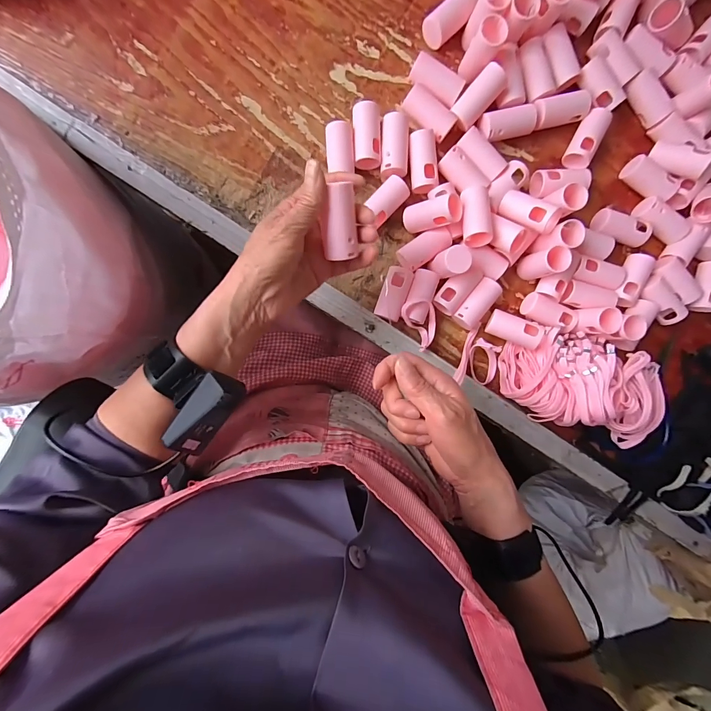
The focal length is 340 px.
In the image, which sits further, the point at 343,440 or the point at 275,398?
the point at 275,398

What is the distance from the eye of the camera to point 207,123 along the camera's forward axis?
15.43 inches

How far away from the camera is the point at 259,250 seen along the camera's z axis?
266 mm

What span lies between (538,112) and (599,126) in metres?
0.080

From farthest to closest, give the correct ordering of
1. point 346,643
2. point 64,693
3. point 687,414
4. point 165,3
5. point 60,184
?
point 687,414 > point 165,3 > point 60,184 > point 346,643 > point 64,693

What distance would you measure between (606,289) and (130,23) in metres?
0.638

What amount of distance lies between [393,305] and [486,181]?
18.2 cm

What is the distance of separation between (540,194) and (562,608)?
17.02 inches

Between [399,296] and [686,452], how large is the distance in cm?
44.8

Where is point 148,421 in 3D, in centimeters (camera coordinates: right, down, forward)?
(-16.5, 5.2, 27.3)

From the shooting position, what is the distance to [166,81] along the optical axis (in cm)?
38.5

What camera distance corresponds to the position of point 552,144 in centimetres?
43.8

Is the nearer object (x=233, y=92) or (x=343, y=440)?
(x=343, y=440)

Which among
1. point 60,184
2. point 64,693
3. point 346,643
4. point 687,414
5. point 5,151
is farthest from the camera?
point 687,414

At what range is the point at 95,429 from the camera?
27.6 cm

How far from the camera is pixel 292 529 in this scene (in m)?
0.192

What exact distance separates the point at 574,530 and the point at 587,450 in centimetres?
41.2

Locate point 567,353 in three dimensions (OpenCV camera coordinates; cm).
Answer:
(26.1, -0.2, 42.3)

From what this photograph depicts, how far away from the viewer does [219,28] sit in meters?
0.387

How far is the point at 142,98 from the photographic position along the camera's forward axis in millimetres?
383

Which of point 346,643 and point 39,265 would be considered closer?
point 346,643

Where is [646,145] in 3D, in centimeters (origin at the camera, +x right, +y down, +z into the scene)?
(37.3, -26.9, 43.9)

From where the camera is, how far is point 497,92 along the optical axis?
0.391m
